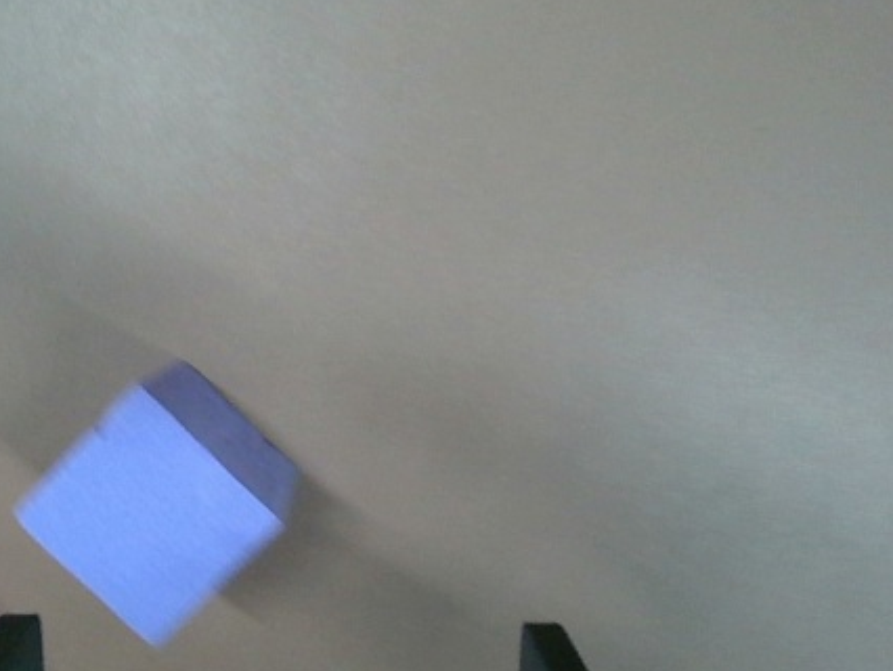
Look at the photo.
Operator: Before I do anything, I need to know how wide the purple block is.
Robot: 80 millimeters.
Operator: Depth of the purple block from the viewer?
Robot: 247 millimeters.
